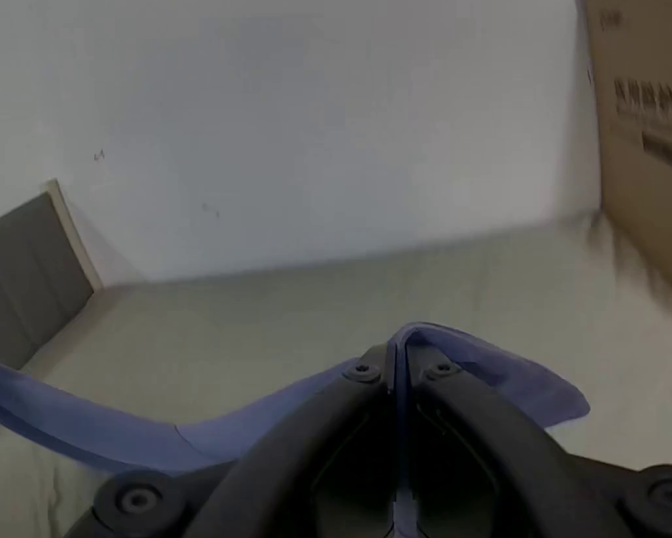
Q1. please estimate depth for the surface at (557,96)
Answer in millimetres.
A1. 590 millimetres or so.

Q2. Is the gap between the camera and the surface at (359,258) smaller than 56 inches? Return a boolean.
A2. True

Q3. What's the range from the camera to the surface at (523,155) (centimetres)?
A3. Close to 67.3 centimetres.

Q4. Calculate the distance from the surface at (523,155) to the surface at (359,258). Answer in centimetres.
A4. Around 42.7 centimetres.

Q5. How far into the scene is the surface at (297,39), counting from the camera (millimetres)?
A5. Maybe 650 millimetres.

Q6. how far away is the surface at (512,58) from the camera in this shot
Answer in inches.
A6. The depth is 22.6 inches.

